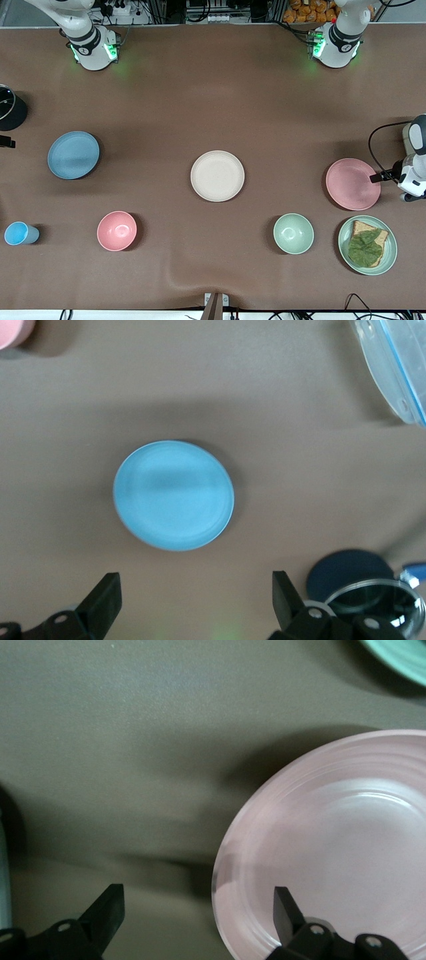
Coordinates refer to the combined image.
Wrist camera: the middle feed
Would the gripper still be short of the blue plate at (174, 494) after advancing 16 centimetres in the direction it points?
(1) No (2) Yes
2
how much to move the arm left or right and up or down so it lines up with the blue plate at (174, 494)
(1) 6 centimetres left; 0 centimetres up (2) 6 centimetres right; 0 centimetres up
1
